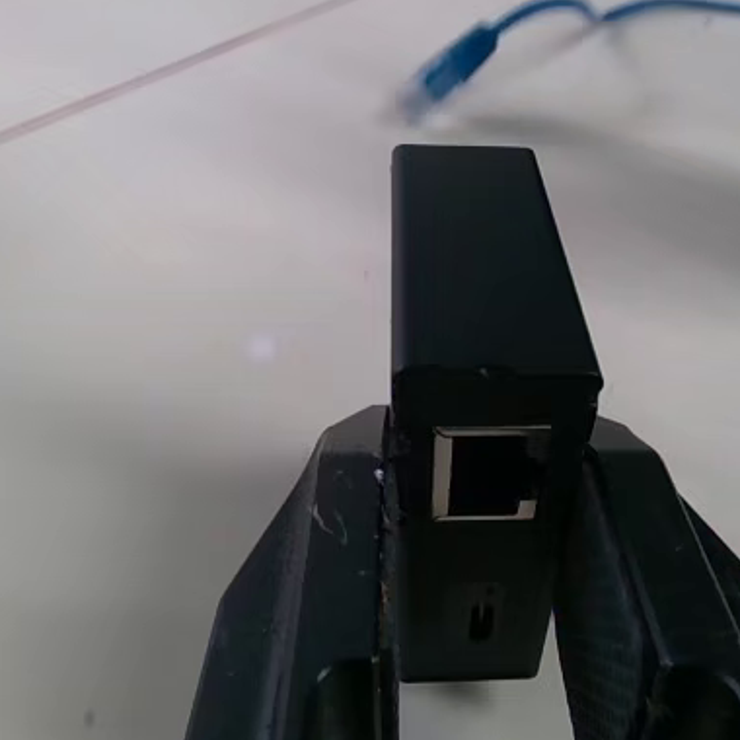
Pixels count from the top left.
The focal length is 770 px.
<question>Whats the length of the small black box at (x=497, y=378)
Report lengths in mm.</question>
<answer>~67 millimetres</answer>
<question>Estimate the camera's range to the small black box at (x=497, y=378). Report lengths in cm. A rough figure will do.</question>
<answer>~7 centimetres</answer>
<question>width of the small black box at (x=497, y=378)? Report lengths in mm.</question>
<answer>~19 millimetres</answer>
